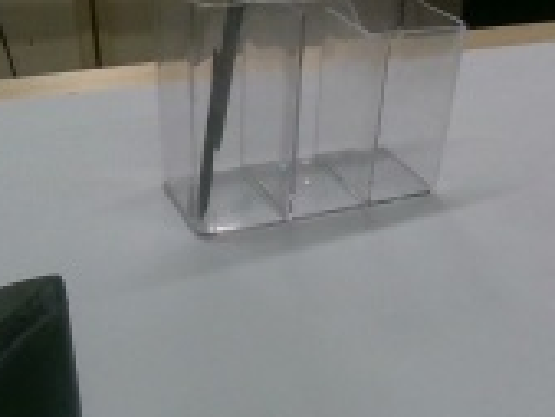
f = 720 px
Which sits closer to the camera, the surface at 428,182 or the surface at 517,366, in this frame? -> surface at 517,366
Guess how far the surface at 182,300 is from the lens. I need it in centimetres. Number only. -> 27.6
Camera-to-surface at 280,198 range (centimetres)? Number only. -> 31.6
